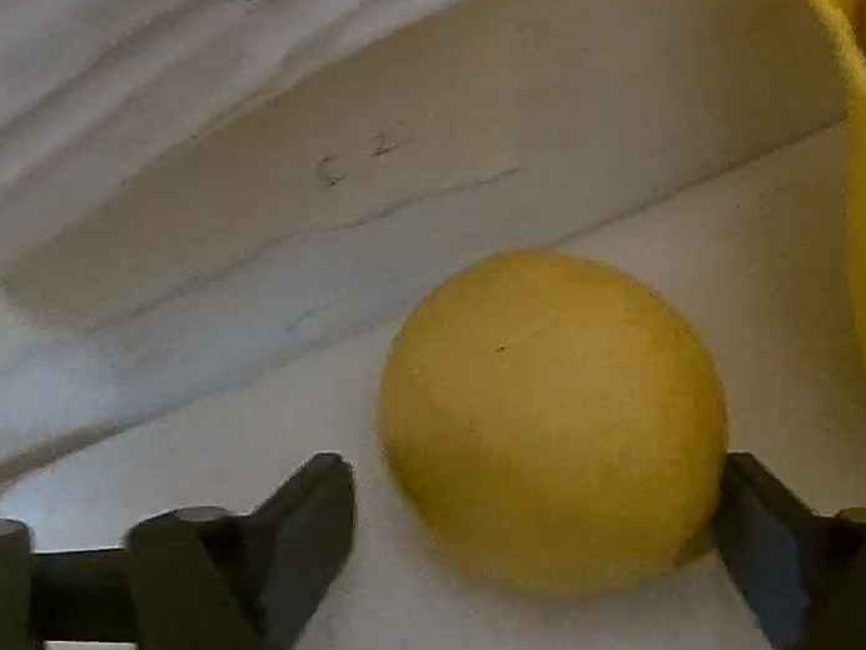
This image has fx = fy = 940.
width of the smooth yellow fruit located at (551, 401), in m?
around 0.047 m

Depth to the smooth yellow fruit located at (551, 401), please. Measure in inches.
around 4.7 in

